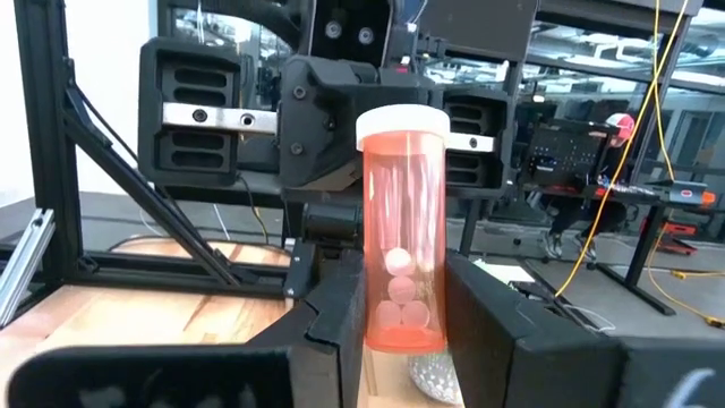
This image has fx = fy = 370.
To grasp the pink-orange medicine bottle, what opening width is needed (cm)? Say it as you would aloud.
two centimetres
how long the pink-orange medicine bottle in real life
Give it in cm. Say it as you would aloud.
six centimetres
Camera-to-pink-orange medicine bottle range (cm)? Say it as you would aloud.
ten centimetres
